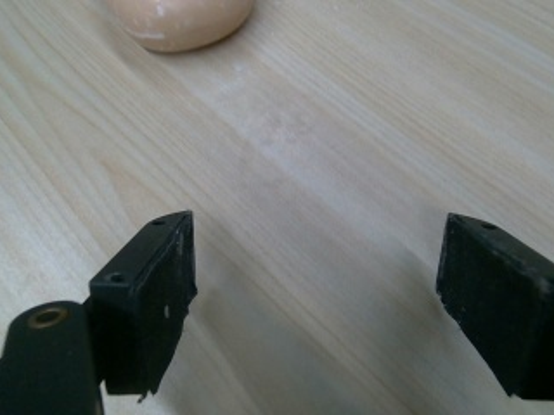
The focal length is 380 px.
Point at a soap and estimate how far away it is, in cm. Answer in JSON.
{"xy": [168, 25], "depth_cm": 12.5}
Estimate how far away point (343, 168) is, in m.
0.12
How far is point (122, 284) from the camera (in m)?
0.06
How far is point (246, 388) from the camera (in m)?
0.10
